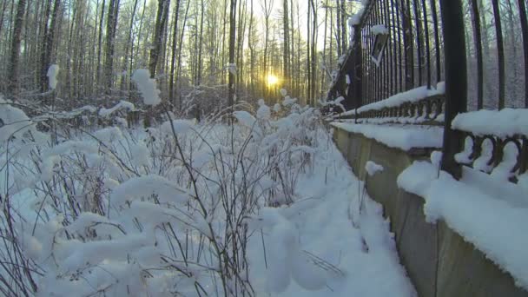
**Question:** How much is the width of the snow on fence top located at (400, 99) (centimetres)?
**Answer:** The real-world width of the snow on fence top located at (400, 99) is close to 8.2 centimetres.

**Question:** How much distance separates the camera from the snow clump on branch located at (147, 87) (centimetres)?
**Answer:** From where the picture was taken, the snow clump on branch located at (147, 87) is about 142.2 centimetres away.

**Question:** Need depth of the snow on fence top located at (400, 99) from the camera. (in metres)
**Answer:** From where the picture was taken, the snow on fence top located at (400, 99) is about 2.750 metres away.

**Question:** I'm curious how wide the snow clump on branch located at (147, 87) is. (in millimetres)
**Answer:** Edge to edge, the snow clump on branch located at (147, 87) spans 69 millimetres.

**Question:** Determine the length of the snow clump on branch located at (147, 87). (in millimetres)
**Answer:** Physically, the snow clump on branch located at (147, 87) is about 156 millimetres in length.

